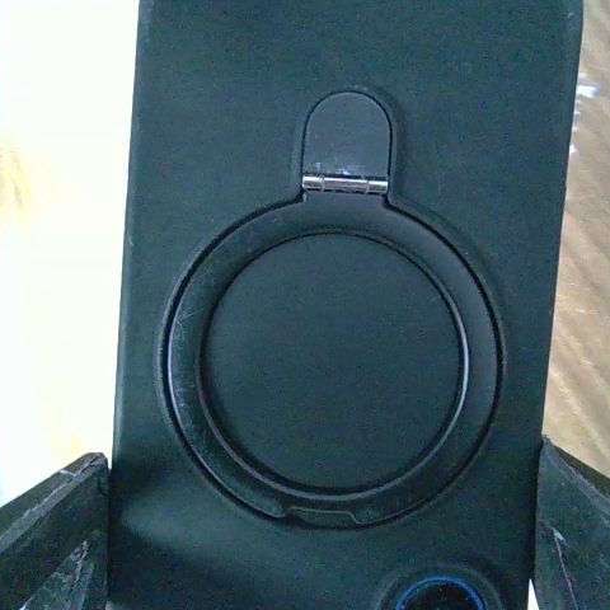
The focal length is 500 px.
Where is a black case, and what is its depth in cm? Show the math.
Pixel: (296, 320)
Edge pixels: (123, 291), (552, 316)
Apparent size = sqrt((552 - 123)^2 + (316 - 291)^2) = 430 px
Real size ≈ 7.3 cm
Distance from the camera = focal length * real size / apparent size = 500 * 7.3 / 430 = 8.5 cm
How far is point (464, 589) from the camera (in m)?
0.080
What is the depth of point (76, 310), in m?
0.304
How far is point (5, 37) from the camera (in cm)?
38.3
